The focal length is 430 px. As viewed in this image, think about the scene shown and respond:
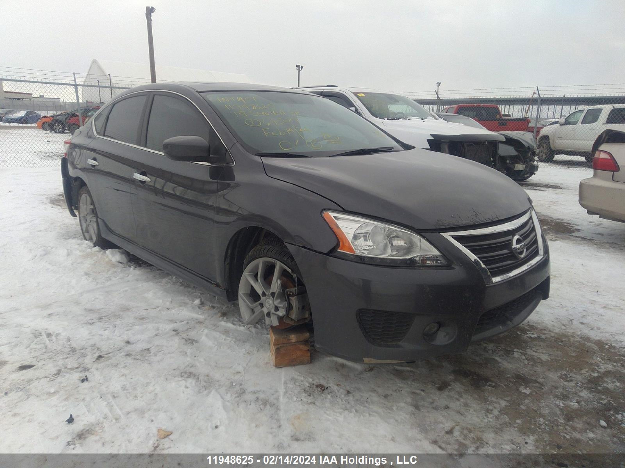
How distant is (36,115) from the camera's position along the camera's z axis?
101ft

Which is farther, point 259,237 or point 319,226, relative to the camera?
point 259,237

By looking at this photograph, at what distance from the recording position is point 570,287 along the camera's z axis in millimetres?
3635

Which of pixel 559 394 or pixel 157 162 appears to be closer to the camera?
pixel 559 394

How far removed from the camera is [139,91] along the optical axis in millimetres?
3607

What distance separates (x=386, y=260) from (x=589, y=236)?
4420 mm

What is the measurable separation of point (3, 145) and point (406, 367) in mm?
17068

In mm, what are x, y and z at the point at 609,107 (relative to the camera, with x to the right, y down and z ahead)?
(8537, -3644, 12500)

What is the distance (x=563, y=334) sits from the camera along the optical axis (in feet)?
9.48

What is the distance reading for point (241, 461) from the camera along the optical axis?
183 cm

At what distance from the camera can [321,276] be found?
2.05m

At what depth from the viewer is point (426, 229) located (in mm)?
2006

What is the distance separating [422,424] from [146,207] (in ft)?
7.86

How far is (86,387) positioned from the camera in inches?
88.9

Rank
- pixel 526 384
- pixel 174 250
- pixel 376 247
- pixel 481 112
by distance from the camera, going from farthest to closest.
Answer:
pixel 481 112 > pixel 174 250 > pixel 526 384 > pixel 376 247

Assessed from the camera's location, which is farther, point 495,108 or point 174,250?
point 495,108

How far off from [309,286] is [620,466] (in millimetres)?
1529

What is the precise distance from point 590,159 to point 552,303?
12.3 meters

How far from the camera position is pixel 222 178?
2586 millimetres

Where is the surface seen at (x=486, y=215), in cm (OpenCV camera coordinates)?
(88, -9, 219)

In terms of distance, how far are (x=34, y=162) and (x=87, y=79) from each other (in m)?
21.9

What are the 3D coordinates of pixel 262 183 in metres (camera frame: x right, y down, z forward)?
(-0.28, -0.28, 2.38)

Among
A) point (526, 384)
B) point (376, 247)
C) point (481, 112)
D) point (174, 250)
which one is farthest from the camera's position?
point (481, 112)
